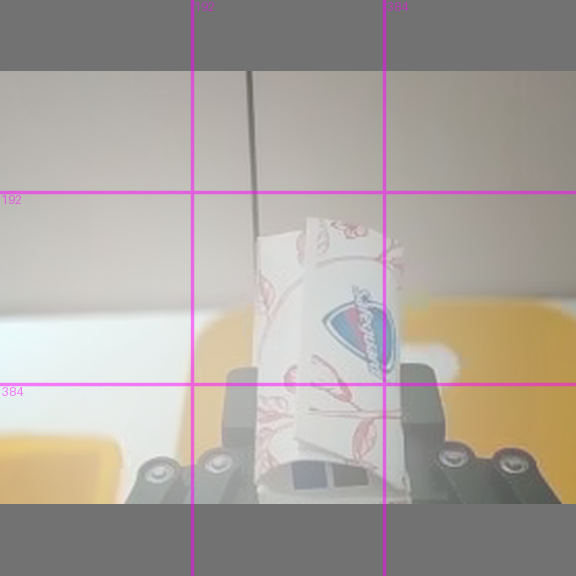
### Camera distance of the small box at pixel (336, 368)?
6.2 in

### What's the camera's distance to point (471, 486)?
5.9 in

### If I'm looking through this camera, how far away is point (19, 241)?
21.4 in

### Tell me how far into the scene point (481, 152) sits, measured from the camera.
20.1 in

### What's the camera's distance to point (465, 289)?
22.6 in

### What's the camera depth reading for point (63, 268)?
22.0 in

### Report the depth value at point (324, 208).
21.0 in

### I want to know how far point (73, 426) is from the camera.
19.9 in

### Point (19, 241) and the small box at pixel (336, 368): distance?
17.0 in

